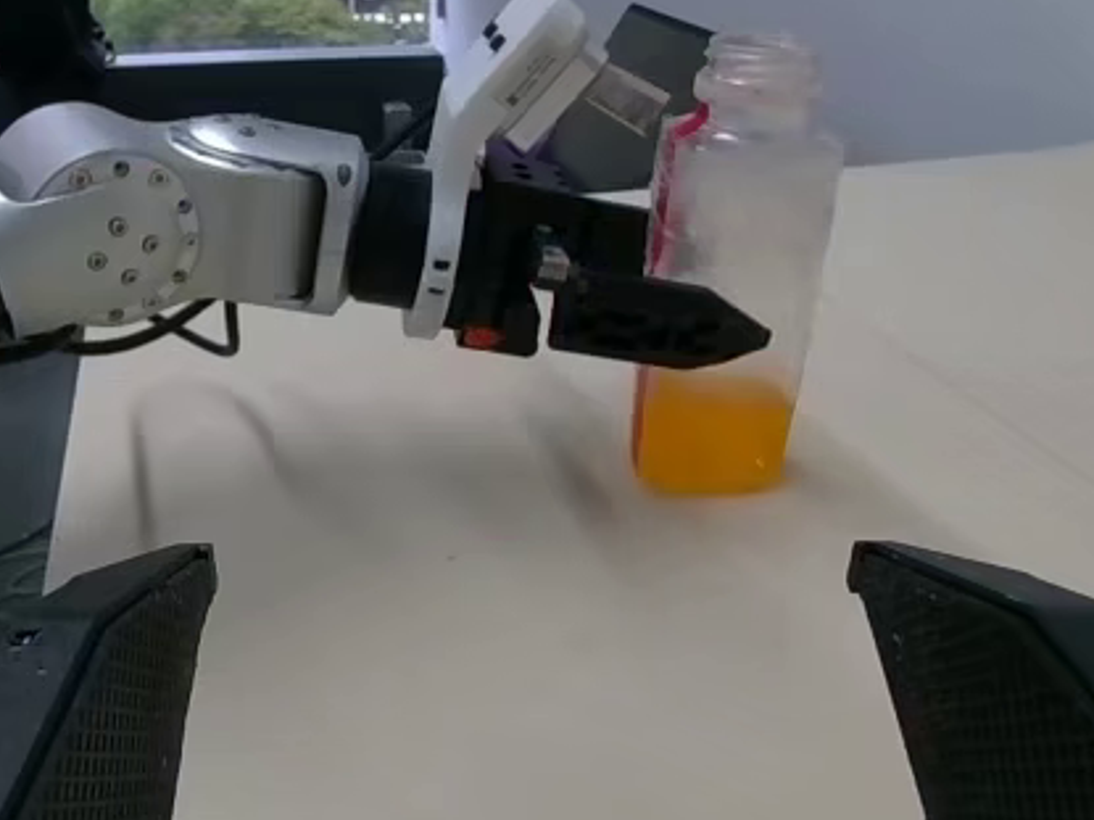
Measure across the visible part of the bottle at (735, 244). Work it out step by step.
Actual size ≈ 15.8 cm
Edge pixels: (694, 493), (770, 38)
Apparent size = √((770 − 694)² + (493 − 38)²) = 461 px
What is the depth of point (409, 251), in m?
0.349
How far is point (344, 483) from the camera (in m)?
0.394
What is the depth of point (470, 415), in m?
0.440
